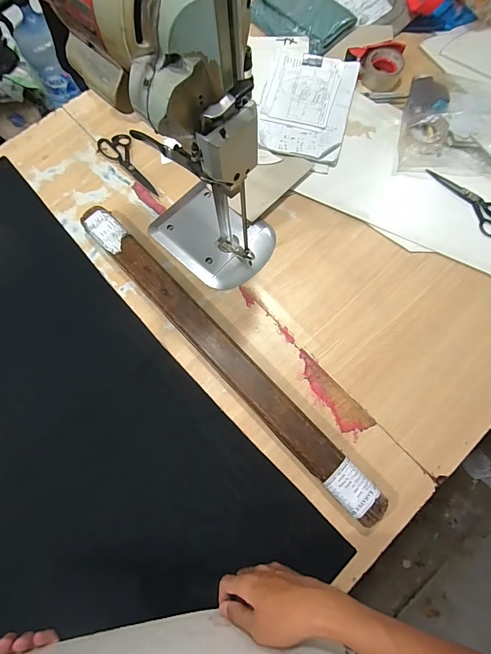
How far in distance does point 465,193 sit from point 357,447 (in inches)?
24.16

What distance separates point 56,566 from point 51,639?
158mm

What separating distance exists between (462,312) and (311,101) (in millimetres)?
606

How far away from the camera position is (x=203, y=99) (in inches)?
13.58

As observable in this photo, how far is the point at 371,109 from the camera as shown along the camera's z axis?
827 mm

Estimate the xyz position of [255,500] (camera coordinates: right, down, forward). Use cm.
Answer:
(1.7, 31.3, 60.5)

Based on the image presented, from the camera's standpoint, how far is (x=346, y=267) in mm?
718

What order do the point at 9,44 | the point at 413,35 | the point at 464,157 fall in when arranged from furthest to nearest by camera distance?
the point at 9,44
the point at 413,35
the point at 464,157

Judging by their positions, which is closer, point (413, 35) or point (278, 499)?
point (278, 499)

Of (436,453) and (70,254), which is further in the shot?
(70,254)

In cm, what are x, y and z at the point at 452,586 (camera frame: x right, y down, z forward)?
(65.5, 82.4, 106.1)

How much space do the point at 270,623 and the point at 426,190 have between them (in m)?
0.839

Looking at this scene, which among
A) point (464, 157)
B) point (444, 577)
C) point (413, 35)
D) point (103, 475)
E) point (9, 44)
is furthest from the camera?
point (9, 44)

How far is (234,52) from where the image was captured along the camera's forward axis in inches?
13.08

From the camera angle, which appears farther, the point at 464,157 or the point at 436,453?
the point at 464,157

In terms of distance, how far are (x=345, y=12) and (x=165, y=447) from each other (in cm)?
115.8

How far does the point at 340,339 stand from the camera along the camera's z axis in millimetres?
673

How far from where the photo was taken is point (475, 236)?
74.0 centimetres

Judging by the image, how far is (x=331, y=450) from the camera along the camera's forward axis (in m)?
0.569

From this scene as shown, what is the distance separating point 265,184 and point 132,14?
48.9 cm

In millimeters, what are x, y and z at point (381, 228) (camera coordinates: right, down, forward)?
(306, -222, 754)

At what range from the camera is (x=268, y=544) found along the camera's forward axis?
58.4 cm

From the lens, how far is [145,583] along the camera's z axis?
0.558 metres
